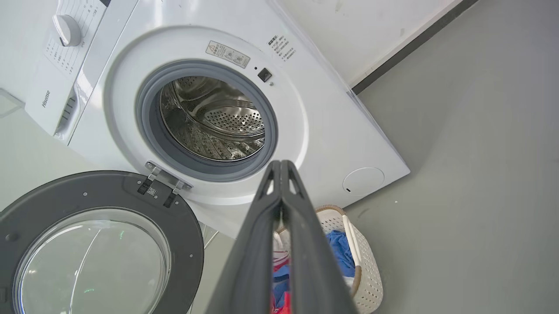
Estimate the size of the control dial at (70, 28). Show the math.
True size ≈ 4.0 cm
Edge pixels: (58, 33), (78, 25)
Size in the image = √((78 − 58)² + (33 − 25)²) = 22 px
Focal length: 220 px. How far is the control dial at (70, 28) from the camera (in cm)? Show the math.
Depth = focal length × true size / size in the image = 220 × 4.0 / 22 = 40.0 cm
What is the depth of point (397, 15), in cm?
84.6
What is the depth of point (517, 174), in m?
0.43
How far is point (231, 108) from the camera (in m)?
0.89
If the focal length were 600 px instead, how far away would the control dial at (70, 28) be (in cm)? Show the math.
Depth = focal length × true size / size in the image = 600 × 4.0 / 22 = 109.1 cm
